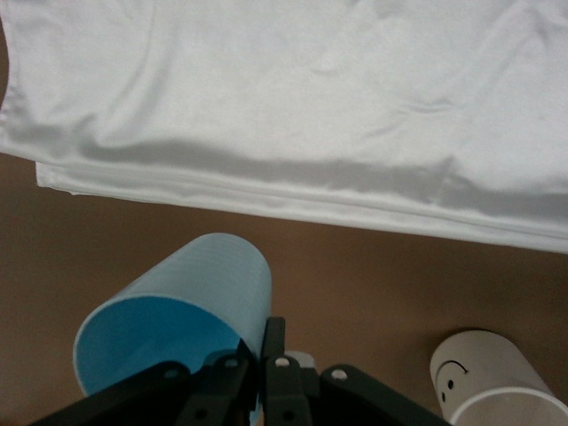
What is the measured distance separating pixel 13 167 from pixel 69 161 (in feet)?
0.273

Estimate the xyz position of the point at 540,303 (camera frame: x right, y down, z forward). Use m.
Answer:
(0.233, 0.080, 0.313)

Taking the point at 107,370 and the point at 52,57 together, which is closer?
the point at 107,370

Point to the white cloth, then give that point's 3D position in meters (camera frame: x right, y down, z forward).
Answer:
(293, 98), at (0.006, -0.104, 0.302)

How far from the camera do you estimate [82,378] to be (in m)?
0.132

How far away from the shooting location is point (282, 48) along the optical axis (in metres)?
0.294

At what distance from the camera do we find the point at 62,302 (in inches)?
16.31

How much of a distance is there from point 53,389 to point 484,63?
2.024 feet

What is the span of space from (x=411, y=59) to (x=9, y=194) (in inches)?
17.40

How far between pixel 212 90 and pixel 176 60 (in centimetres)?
4.3

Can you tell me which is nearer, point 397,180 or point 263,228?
point 397,180

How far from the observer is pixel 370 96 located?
0.291 meters

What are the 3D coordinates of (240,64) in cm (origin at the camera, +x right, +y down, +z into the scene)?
(-4.0, -13.5, 30.3)

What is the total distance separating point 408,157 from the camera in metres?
0.296

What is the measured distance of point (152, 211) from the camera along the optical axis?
35.9 cm

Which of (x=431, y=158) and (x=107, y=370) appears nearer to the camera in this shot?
(x=107, y=370)

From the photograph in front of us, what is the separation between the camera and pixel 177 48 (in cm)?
30.9

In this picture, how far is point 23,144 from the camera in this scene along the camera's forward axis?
13.80 inches
